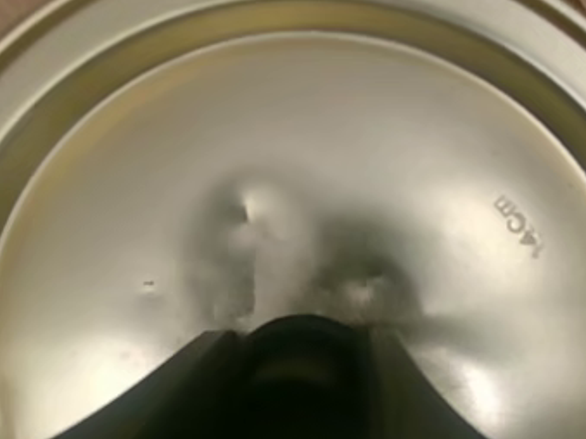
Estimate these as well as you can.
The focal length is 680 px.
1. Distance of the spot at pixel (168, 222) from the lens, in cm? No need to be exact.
About 14 cm.
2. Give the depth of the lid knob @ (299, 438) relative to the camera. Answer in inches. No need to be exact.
About 5 in.
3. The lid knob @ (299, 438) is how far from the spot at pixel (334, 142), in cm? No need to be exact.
About 6 cm.
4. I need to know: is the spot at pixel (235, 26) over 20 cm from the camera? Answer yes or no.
No.
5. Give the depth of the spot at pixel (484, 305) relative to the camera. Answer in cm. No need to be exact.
About 13 cm.
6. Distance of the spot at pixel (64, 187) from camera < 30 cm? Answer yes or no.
Yes.
